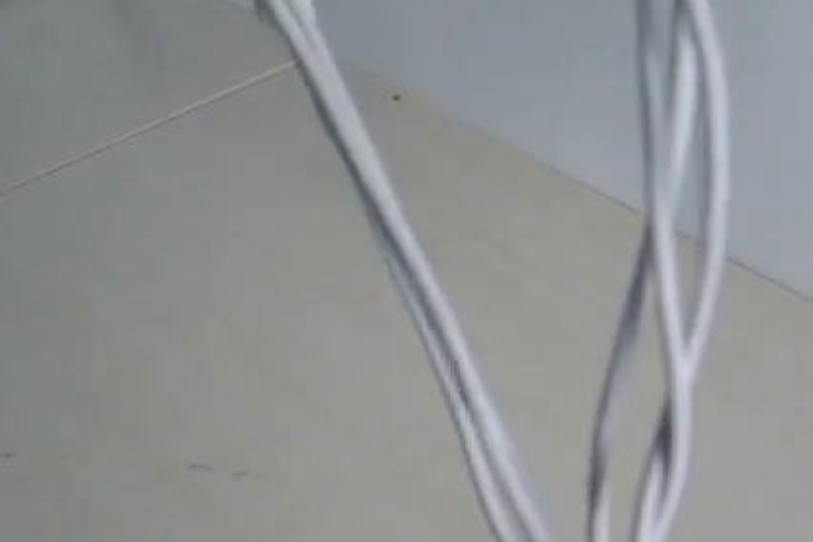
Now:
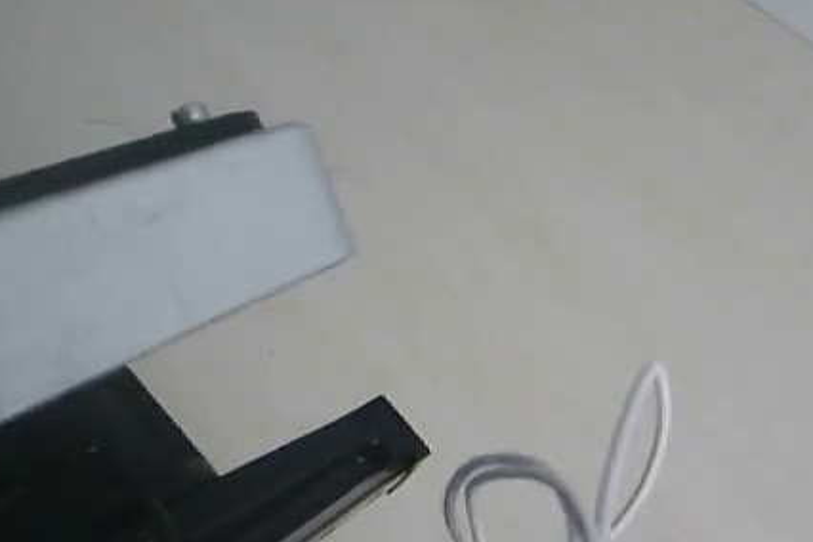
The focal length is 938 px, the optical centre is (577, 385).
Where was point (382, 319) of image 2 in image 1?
out of view
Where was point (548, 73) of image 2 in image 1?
[481, 298]
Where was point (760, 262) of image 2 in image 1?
[739, 480]
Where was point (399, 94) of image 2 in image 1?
[320, 343]
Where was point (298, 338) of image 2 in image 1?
out of view
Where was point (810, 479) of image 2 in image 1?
out of view
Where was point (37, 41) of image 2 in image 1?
out of view
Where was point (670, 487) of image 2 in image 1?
out of view
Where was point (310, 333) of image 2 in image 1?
out of view
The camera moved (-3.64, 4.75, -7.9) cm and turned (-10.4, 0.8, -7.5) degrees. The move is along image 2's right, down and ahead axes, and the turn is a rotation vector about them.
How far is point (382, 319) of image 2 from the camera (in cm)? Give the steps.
In image 1: out of view, so can't triangulate
Estimated depth ≈ 55.7 cm
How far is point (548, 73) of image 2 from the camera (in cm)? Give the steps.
In image 1: (481, 298)
Lens distortion: small
Without the rotation = (481, 298) rotated by (10.4, -0.8, 7.5) degrees = (488, 108)
Disparity in x = 488 - 548 = -60 px
Pixels from centre = 488 - 577 = -89 px
Depth = (focal length · move right - pixels from centre · move ahead) / disparity = (938 · (-3.64) - (-89) · (-7.9)) / (-60) = (-3414.32 - 703.1) / (-60) = -4117.42 / (-60) = 68.6 cm
